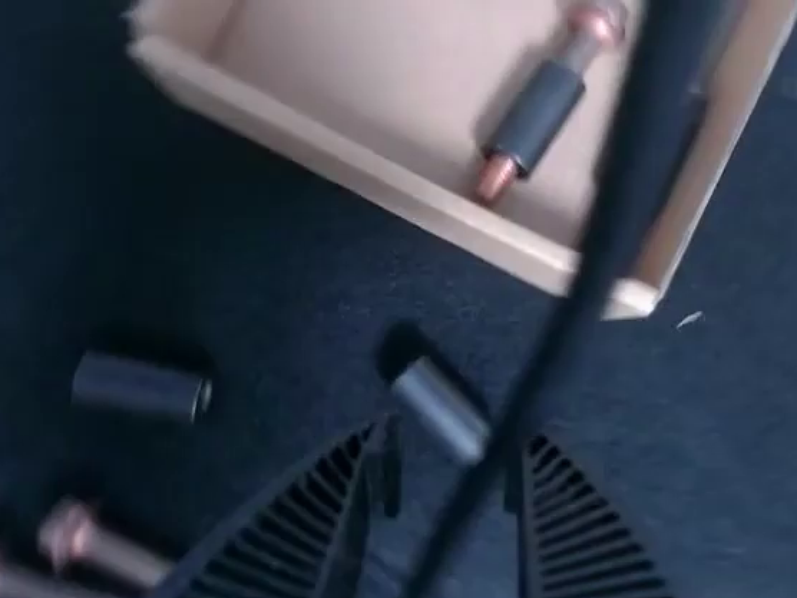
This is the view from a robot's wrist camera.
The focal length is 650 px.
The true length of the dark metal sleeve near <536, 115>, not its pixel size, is 0.04 meters.
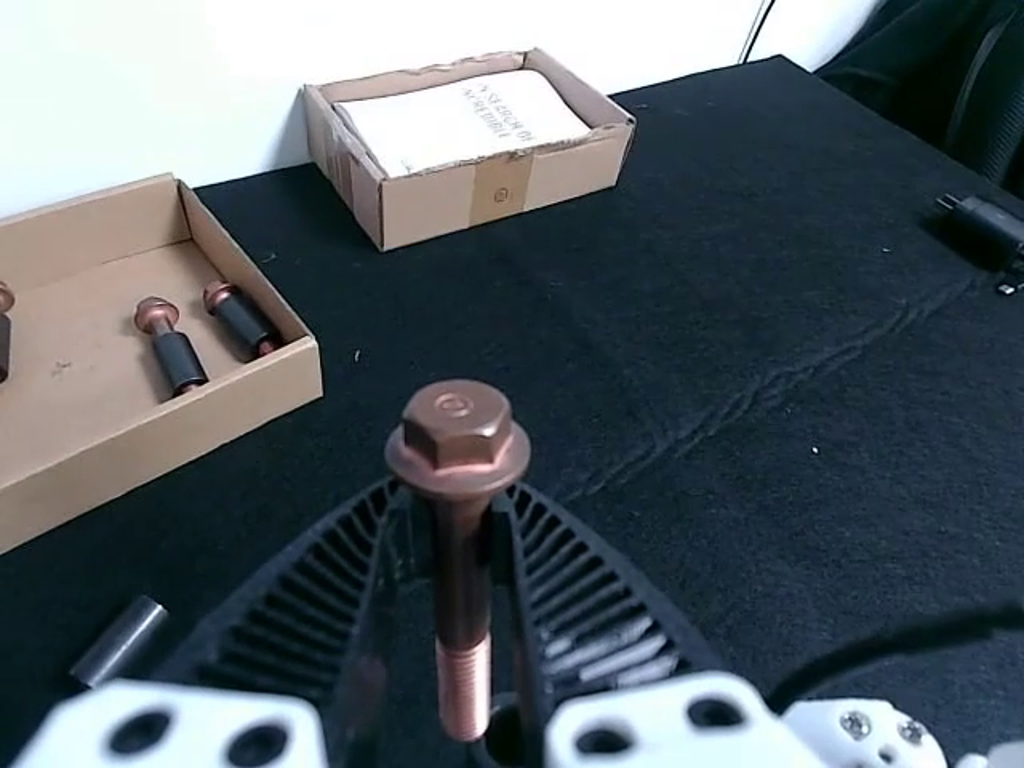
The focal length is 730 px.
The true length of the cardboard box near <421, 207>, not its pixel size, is 0.19 meters.
